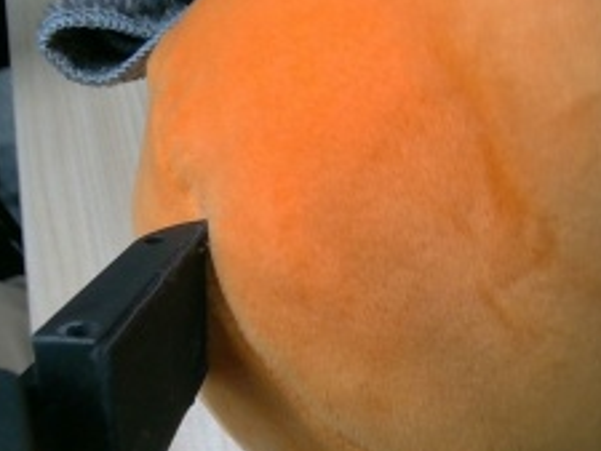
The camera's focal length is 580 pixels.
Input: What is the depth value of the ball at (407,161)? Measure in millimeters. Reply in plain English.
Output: Measured from the camera, the ball at (407,161) is 84 mm away.
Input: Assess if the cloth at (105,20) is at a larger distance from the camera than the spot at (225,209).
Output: yes
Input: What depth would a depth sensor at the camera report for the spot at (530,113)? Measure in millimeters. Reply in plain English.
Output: As far as I can tell, the spot at (530,113) is 72 mm from the camera.
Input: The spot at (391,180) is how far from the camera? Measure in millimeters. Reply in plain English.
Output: The camera sees the spot at (391,180) at a depth of 82 mm.
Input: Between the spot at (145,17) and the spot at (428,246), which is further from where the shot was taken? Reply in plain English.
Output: Out of the spot at (428,246) and the spot at (145,17), the one further from the camera is the spot at (145,17).
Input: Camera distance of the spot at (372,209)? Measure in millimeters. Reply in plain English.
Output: The camera sees the spot at (372,209) at a depth of 74 mm.
